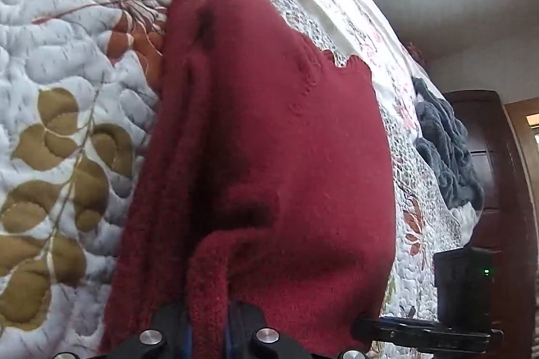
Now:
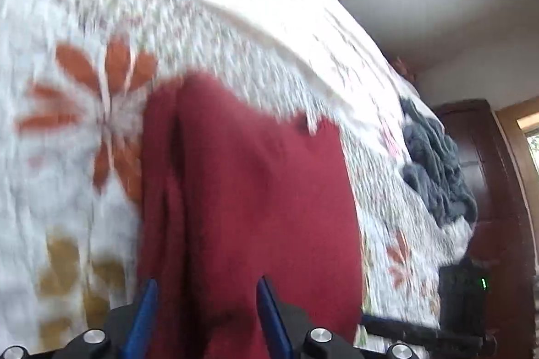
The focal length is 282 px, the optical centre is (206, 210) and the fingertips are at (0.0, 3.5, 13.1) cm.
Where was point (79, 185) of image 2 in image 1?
[89, 53]
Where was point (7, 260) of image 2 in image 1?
out of view
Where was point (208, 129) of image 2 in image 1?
[243, 23]
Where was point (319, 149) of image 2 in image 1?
[351, 83]
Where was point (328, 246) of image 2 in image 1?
[361, 183]
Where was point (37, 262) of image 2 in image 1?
[21, 121]
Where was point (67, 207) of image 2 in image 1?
[71, 72]
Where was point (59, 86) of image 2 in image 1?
out of view
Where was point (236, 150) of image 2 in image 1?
[272, 53]
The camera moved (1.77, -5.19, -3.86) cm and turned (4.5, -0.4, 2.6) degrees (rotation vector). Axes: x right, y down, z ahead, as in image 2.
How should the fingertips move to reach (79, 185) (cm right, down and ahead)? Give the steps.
Same point in image 1: (89, 53)
Lens distortion: too large to triangulate
Depth by eye ≈ 15.9 cm
Right of the camera ≈ -7.7 cm
Down from the camera ≈ -1.5 cm
From the fingertips = (right, down, depth) - fingertips = (-7.7, -1.5, 15.9) - (0.0, 3.5, 13.1) = (-7.7, -5.0, 2.8) cm
Between the fingers? no
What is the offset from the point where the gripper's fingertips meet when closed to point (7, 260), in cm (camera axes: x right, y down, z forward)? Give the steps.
Same point in image 1: out of view, so can't triangulate
Depth by eye ≈ 11.8 cm
Right of the camera ≈ -10.3 cm
Down from the camera ≈ 2.6 cm
From the fingertips = (right, down, depth) - fingertips = (-10.3, 2.6, 11.8) - (0.0, 3.5, 13.1) = (-10.3, -0.9, -1.3) cm
Between the fingers? no
